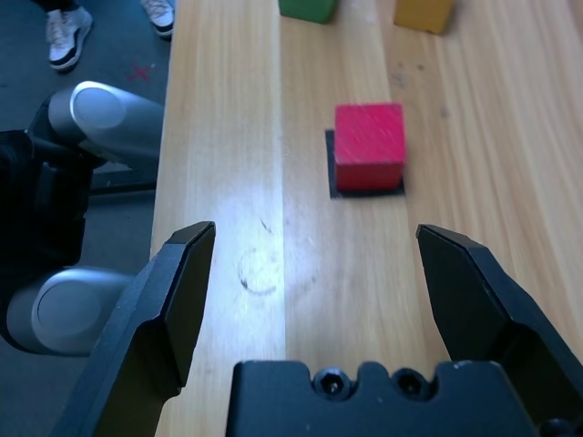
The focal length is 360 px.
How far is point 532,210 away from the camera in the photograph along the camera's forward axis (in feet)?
0.715

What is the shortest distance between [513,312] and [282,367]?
5.3cm

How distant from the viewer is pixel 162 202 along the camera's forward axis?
25.2 centimetres

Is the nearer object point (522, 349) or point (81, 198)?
point (522, 349)

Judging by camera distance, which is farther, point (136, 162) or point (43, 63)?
point (43, 63)

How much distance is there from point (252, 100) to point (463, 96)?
6.02 inches

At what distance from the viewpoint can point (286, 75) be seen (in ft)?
0.907

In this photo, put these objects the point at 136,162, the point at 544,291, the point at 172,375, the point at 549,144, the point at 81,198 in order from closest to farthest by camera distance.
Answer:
the point at 172,375 < the point at 544,291 < the point at 549,144 < the point at 81,198 < the point at 136,162

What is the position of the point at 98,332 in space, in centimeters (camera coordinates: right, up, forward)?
(-19.1, -11.7, 36.3)

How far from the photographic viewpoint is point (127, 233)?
1150 millimetres

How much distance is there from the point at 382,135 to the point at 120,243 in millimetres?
1111

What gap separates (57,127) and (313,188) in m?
0.347

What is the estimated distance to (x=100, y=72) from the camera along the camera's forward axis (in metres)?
1.449

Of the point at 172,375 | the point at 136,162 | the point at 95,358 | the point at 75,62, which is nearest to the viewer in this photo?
the point at 95,358

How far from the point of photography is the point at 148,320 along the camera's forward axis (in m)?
0.078

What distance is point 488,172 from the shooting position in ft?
0.754

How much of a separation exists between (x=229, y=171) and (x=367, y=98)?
0.114 m

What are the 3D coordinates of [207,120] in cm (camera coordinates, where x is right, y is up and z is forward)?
(-5.9, 7.5, 27.1)

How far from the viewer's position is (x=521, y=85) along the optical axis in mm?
248

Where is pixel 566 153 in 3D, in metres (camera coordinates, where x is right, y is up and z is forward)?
(0.182, 0.042, 0.227)

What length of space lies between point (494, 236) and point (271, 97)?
0.592 feet

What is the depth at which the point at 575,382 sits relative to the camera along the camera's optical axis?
0.064m

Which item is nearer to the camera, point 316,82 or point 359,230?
point 359,230
